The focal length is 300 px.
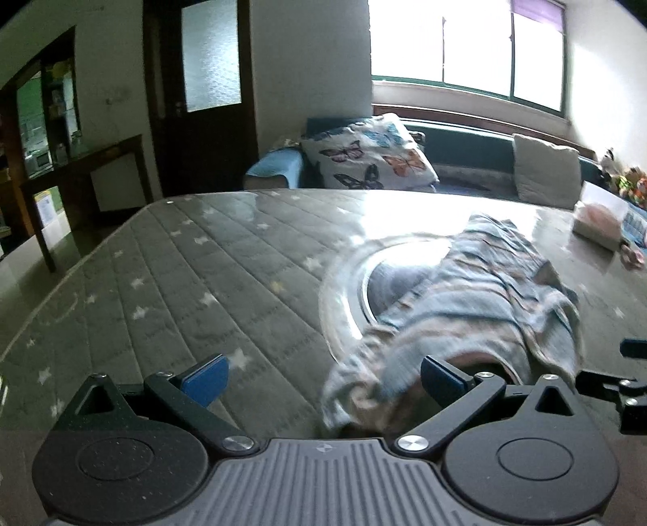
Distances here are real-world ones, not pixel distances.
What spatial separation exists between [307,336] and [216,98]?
2.548 metres

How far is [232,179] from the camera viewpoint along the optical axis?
7.257ft

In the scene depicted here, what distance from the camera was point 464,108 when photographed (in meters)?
2.080

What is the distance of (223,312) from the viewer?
300 millimetres

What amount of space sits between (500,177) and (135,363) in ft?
7.004

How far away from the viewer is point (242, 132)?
201.8cm

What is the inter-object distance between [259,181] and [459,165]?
1288 millimetres

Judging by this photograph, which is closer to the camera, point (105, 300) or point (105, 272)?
point (105, 300)

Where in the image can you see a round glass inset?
(380, 283)

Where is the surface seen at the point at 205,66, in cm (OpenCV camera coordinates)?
(-101.9, -180.1, 185.8)

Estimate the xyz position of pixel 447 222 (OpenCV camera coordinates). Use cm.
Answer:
(20.4, -10.4, 47.8)

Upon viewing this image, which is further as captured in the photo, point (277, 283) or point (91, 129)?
point (91, 129)

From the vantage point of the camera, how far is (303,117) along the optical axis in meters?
1.797

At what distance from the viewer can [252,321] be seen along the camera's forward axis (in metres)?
0.289

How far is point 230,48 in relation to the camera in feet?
5.922

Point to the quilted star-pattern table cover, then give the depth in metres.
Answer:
(194, 283), 0.341 metres

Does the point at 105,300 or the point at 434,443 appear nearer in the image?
the point at 434,443

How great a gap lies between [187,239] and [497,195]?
181.2cm

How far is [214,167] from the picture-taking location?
7.163 ft
